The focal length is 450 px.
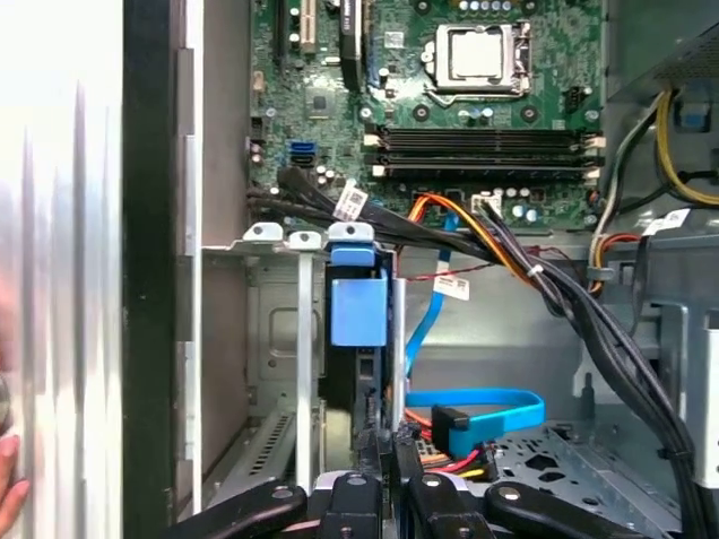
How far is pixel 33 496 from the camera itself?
34.0 cm

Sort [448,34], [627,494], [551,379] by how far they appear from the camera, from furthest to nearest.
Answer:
1. [551,379]
2. [448,34]
3. [627,494]

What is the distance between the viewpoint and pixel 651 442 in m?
0.255

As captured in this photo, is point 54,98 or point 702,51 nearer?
point 702,51

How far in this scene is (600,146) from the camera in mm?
293

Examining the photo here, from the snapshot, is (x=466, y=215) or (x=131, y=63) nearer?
(x=131, y=63)

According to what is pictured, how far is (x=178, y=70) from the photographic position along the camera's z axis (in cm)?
16.1

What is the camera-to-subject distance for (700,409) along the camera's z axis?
0.171 meters

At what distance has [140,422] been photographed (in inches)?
6.24

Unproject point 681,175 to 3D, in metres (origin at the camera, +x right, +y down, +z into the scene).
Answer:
(0.229, -0.067, 0.318)

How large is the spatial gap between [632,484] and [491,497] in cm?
20.6

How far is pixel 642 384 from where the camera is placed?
0.214 meters

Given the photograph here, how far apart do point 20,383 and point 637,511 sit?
1.361 feet

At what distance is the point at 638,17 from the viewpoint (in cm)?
28.5

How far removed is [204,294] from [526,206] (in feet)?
0.713

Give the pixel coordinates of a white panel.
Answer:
(54, 225)

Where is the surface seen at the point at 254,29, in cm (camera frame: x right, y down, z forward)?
(-7.4, -16.9, 31.5)

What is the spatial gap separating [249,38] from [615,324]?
11.71 inches
